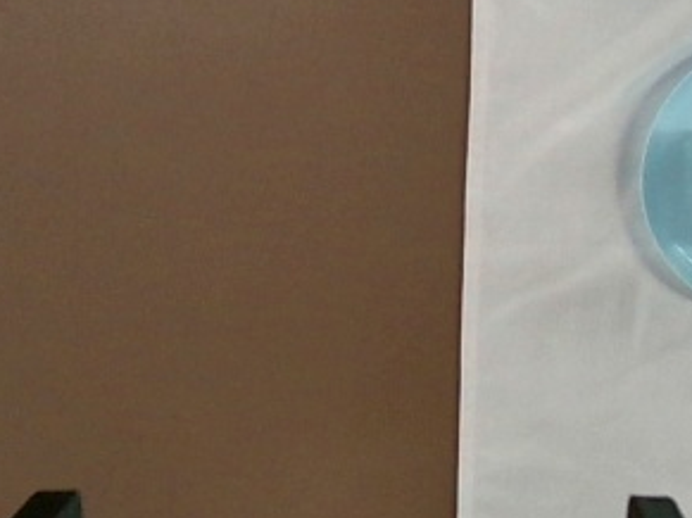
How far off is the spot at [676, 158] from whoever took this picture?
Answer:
59.0 cm, roughly.
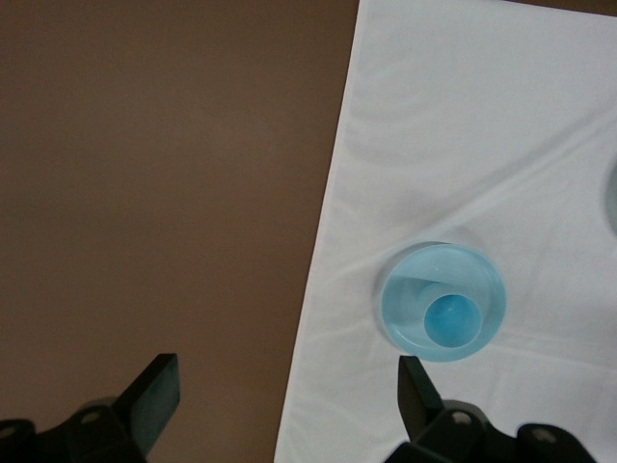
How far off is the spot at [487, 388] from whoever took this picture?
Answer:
59.0 cm, roughly.
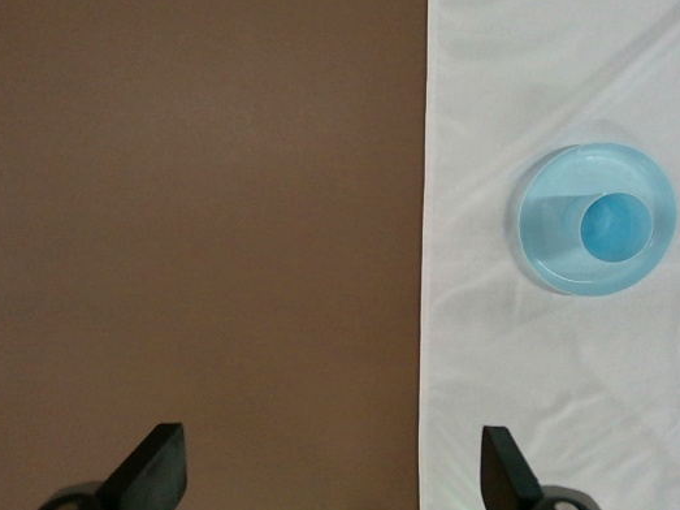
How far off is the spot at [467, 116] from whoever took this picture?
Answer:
58.9 cm, roughly.
